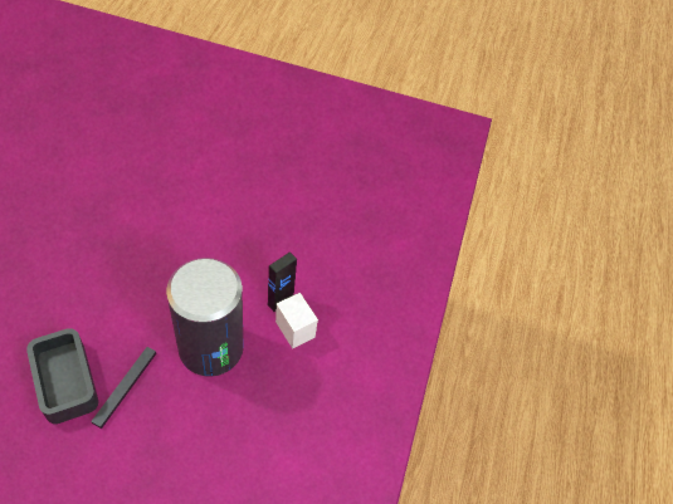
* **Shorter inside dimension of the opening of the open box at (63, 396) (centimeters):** 3.9
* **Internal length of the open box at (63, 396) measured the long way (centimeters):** 7.1
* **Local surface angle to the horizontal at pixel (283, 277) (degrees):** 90
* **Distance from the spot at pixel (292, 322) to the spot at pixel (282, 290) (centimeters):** 4.0
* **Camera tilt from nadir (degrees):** 35
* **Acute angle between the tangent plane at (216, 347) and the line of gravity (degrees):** 0
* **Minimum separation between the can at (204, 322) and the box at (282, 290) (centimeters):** 4.4
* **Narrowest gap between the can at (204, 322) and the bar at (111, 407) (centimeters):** 2.2
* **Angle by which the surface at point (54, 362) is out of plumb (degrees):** 90
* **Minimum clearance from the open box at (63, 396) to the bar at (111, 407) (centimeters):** 0.6
